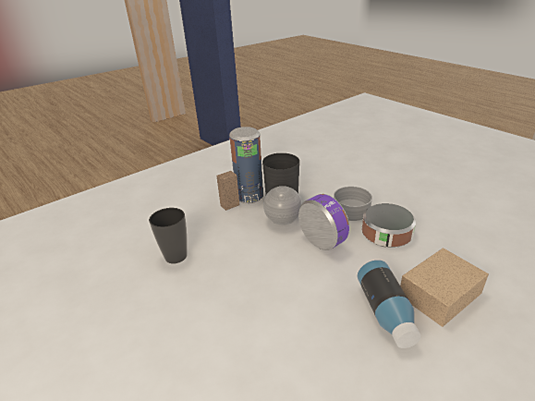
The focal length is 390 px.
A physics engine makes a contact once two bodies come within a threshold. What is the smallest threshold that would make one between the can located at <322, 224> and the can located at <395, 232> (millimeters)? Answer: 42 mm
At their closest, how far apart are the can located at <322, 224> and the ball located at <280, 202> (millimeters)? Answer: 14 mm
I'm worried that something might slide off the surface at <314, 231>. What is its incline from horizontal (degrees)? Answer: 90 degrees
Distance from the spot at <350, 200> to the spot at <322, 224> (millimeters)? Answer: 164 mm
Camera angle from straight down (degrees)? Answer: 58 degrees
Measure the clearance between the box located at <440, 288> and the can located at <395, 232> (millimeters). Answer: 61 mm
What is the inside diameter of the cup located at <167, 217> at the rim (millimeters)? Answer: 47 mm
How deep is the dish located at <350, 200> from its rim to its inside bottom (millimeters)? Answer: 26 mm
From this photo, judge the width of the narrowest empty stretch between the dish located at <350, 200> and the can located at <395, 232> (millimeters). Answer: 9 mm
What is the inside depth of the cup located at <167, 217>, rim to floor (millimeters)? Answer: 67 mm
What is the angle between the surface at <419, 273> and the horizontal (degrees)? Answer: 0 degrees
